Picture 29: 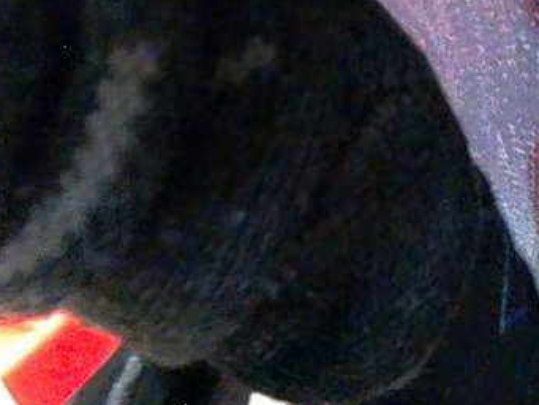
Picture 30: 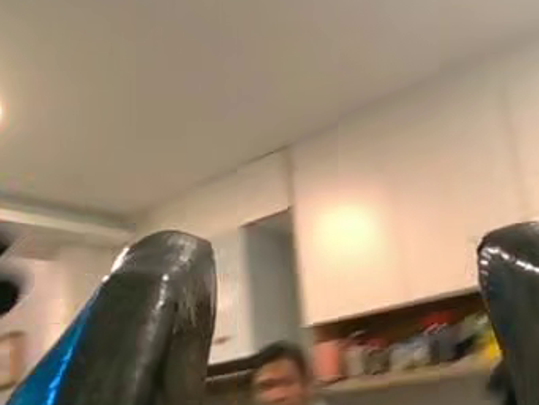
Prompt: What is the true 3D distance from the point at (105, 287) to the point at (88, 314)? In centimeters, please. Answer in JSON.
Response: {"value_cm": 0.6}

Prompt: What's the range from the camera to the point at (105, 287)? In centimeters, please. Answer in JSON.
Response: {"value_cm": 7.8}

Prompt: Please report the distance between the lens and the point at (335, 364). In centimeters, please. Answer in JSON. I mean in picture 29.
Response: {"value_cm": 6.2}

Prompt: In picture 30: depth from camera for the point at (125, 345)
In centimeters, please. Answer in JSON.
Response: {"value_cm": 6.5}

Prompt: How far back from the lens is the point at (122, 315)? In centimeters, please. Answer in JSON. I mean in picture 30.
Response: {"value_cm": 7.0}

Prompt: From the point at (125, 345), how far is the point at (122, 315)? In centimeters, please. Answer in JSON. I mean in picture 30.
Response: {"value_cm": 0.5}

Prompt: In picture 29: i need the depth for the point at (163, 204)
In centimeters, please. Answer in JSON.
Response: {"value_cm": 5.6}

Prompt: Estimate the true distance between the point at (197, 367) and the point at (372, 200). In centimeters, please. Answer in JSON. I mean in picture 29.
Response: {"value_cm": 2.8}

